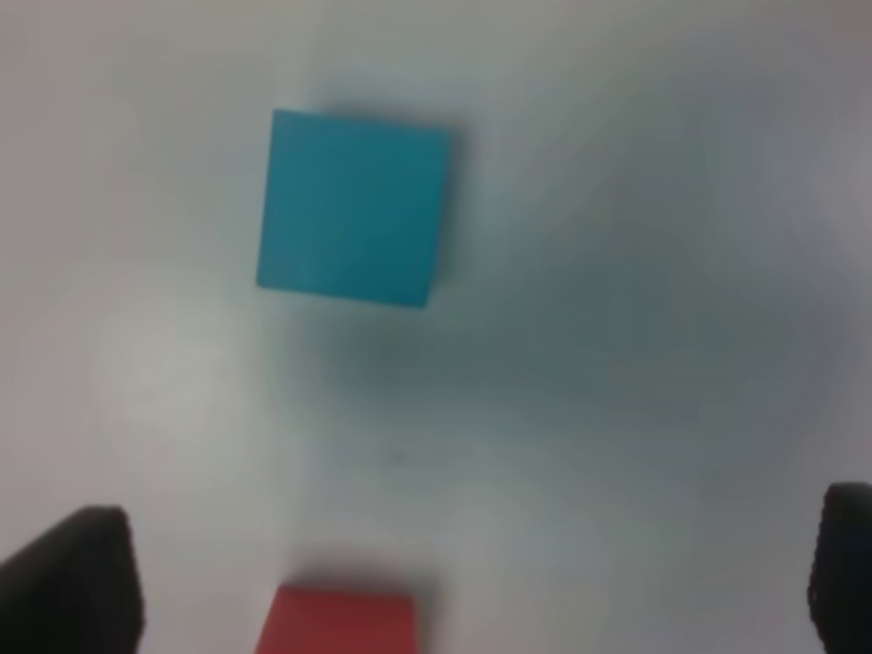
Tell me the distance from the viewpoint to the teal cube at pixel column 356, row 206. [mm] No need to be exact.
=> 183 millimetres
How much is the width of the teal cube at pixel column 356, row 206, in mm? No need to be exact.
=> 40 millimetres
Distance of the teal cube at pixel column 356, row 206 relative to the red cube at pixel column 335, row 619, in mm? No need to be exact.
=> 108 millimetres
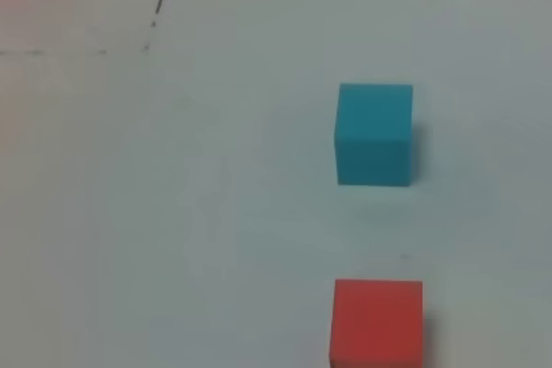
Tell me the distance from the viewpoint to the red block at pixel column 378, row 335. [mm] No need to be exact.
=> 357 millimetres
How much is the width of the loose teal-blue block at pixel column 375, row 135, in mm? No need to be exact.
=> 41 millimetres
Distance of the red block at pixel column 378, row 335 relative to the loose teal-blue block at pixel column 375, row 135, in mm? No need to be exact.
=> 119 millimetres
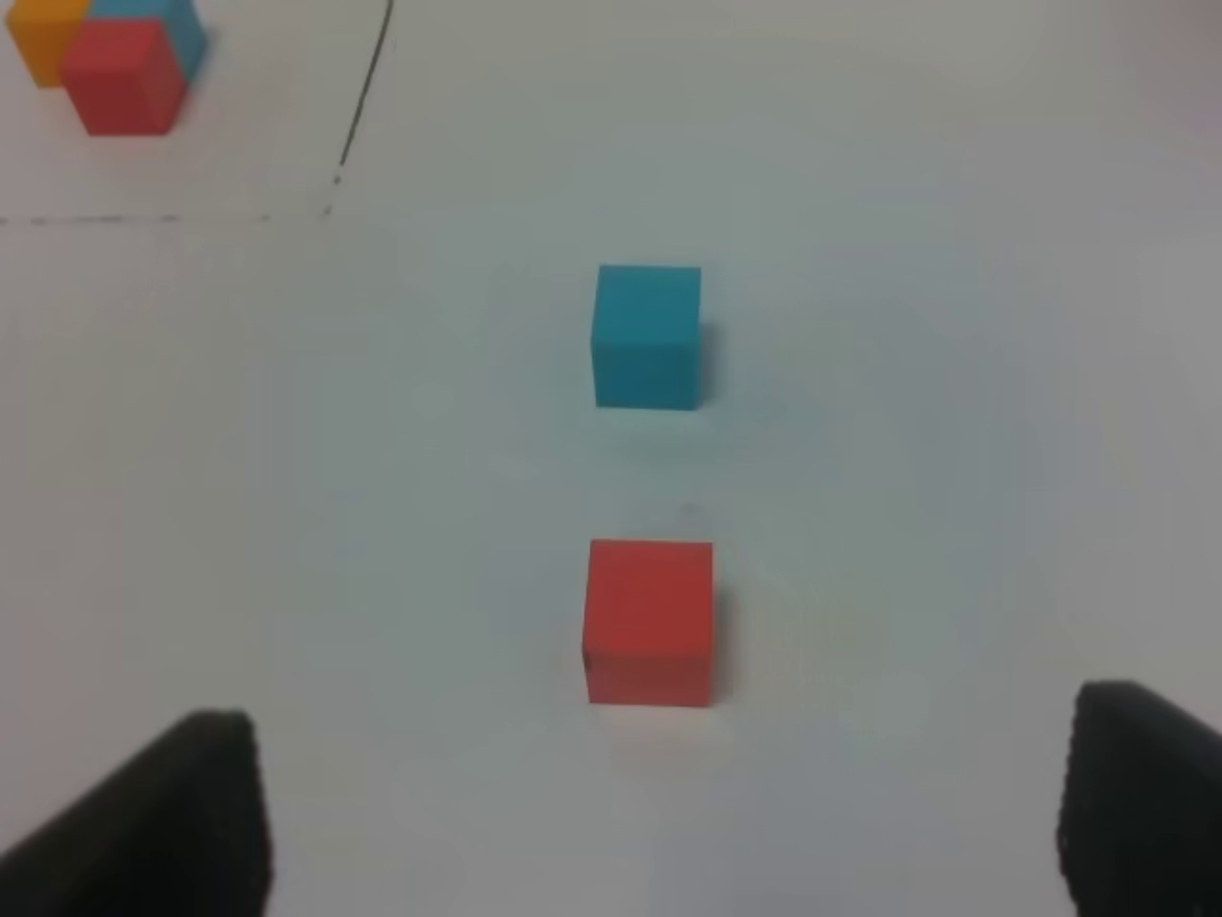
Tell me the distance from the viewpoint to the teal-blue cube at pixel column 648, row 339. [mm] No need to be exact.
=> 429 millimetres
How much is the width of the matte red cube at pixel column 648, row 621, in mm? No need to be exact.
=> 40 millimetres
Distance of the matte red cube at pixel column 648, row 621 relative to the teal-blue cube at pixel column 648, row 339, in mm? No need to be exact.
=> 120 millimetres
